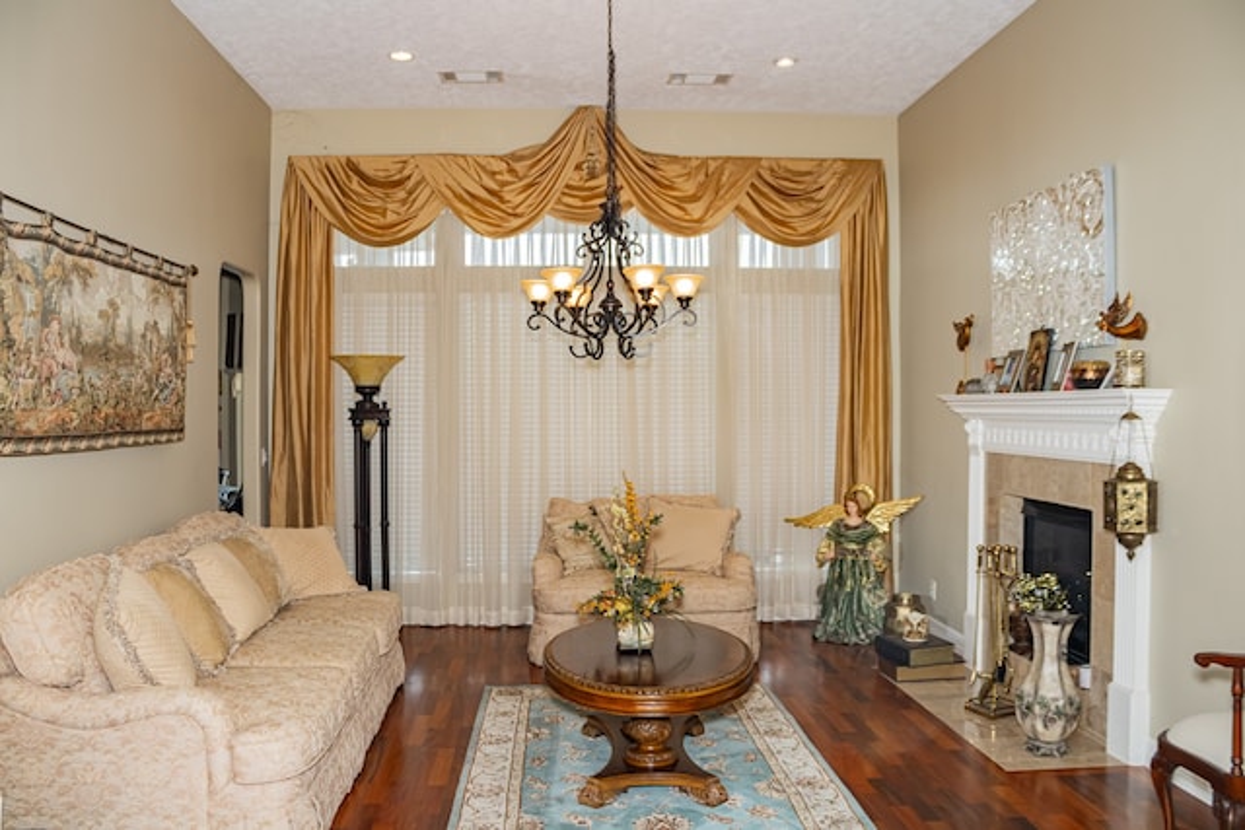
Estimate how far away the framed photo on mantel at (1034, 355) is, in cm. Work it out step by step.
Opposite edges: (1043, 326), (1030, 391)
Real size: about 30.9 cm
Size in pixels = sqrt((1043 - 1030)^2 + (391 - 326)^2) = 66 px
Focal length: about 920 px
Distance from the camera = focal length * real size / size in pixels = 920 * 30.9 / 66 = 430.7 cm
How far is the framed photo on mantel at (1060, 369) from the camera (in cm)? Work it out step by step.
Opposite edges: (1067, 341), (1054, 390)
Real size: about 22.7 cm
Size in pixels = sqrt((1067 - 1054)^2 + (390 - 341)^2) = 51 px
Distance from the camera = focal length * real size / size in pixels = 920 * 22.7 / 51 = 409.5 cm
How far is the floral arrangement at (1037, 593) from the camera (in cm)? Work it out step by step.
Opposite edges: (1010, 594), (1067, 593)
Real size: about 25.3 cm
Size in pixels = sqrt((1067 - 1010)^2 + (594 - 593)^2) = 57 px
Distance from the camera = focal length * real size / size in pixels = 920 * 25.3 / 57 = 408.4 cm
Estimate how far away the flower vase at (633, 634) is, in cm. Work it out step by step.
Opposite edges: (616, 636), (654, 636)
Real size: about 15.5 cm
Size in pixels = 654 - 616 = 38 px
Distance from the camera = focal length * real size / size in pixels = 920 * 15.5 / 38 = 375.3 cm
